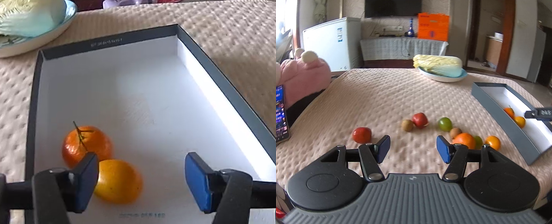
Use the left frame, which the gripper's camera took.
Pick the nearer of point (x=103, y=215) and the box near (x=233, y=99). Point (x=103, y=215)
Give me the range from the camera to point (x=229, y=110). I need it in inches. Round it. 10 inches
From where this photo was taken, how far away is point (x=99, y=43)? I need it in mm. 330 millimeters
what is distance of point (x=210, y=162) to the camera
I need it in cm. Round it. 23 centimeters
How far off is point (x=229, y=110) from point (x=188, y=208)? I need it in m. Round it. 0.10 meters
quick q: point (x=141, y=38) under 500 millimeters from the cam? Yes
